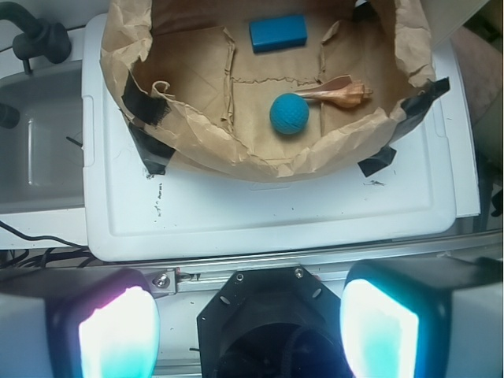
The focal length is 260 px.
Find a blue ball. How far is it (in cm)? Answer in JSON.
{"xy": [290, 114], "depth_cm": 25.4}
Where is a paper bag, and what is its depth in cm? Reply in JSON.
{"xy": [197, 126], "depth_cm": 15.7}
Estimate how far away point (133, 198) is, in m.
0.285
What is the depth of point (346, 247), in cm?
27.2
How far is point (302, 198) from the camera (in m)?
0.278
